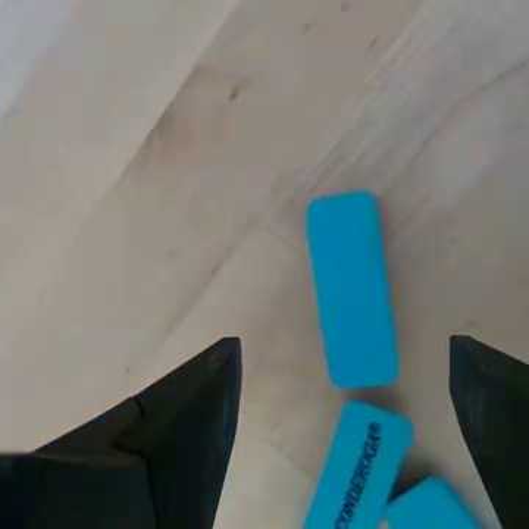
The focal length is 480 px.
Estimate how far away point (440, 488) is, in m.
0.138
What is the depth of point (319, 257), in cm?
13.6
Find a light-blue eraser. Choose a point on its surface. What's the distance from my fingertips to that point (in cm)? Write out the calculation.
Where the fingertips would meet: pixel (341, 352), depth ≈ 11.0 cm
Light-blue eraser: pixel (344, 234), depth ≈ 13.5 cm
Ahead = object depth - fingertip depth = 13.5 - 11.0 = 2.5 cm
Right of the fingertips ≈ 0.3 cm
Down from the fingertips ≈ -2.9 cm
Total distance = √(ahead² + right² + down²) = √(2.5² + 0.3² + (-2.9)²) = 3.8 cm
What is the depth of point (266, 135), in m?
0.149
